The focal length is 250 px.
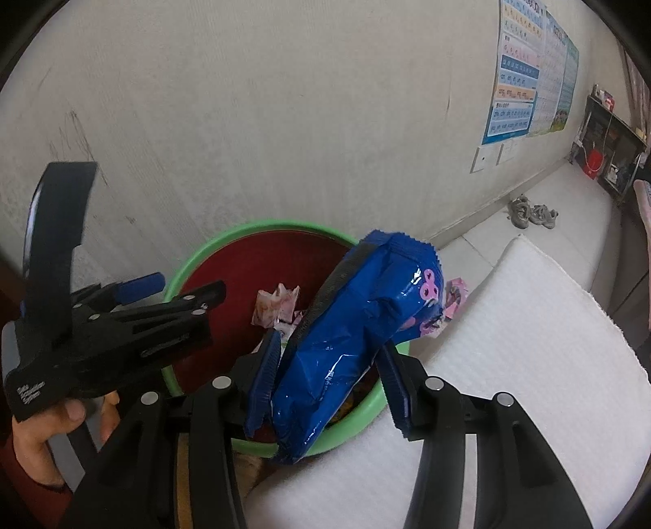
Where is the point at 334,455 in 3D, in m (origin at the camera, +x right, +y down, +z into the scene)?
(0.007, 0.146, 0.164)

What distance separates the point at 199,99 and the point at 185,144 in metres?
0.060

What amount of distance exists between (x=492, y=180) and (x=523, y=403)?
2.712 ft

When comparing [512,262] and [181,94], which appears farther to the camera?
[512,262]

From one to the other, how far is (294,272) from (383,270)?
24.2 cm

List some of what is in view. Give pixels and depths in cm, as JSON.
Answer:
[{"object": "pink wrapper", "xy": [455, 299], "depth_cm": 71.3}, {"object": "blue snack bag", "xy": [358, 337], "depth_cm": 10.2}]

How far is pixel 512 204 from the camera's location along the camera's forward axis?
0.891 metres

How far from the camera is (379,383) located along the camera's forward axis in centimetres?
16.3

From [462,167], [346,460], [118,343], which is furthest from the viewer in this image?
[462,167]

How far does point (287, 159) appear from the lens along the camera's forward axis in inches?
13.14

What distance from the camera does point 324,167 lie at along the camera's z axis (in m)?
0.375

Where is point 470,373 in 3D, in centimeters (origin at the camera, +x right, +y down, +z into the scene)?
(13.2, 9.1, 18.9)

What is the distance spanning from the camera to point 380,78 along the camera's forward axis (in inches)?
11.39

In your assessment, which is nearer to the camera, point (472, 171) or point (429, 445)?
point (429, 445)

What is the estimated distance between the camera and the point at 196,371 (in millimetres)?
246

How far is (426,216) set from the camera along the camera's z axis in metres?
0.647

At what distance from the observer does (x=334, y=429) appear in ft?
0.487

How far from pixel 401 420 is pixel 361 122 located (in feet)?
1.305
